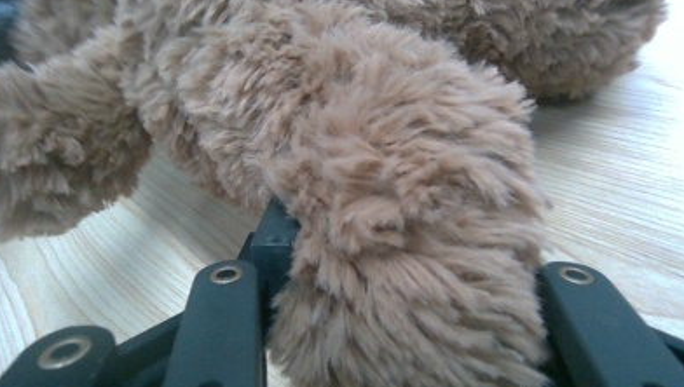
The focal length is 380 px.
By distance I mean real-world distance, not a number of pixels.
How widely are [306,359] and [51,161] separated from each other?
0.360ft

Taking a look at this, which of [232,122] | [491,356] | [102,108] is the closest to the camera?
[491,356]

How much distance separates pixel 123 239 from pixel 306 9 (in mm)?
172

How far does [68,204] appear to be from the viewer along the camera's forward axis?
0.136m

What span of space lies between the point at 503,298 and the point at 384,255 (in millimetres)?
21

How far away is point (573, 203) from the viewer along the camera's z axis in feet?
0.452

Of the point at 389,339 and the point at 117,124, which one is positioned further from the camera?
the point at 117,124

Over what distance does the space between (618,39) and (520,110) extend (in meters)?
0.081

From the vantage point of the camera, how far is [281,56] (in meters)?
0.086

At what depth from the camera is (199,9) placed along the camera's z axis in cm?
9.6

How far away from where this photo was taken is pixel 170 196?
0.720 feet

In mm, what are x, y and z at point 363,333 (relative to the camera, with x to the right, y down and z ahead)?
(4, 23, 63)

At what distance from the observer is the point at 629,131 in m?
0.152

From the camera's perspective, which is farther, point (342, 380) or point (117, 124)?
point (117, 124)

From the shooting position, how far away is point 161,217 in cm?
20.8

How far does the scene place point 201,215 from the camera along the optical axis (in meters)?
0.198

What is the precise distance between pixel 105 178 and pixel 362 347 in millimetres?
125

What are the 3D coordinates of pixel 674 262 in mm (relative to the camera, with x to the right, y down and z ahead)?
(101, 21, 114)

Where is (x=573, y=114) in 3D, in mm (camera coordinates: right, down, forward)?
(104, -36, 168)

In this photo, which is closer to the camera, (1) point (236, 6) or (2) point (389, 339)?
(2) point (389, 339)

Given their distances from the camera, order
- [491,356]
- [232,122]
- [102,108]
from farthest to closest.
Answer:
[102,108], [232,122], [491,356]

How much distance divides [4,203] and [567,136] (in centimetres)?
20.7

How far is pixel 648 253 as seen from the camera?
0.118 m
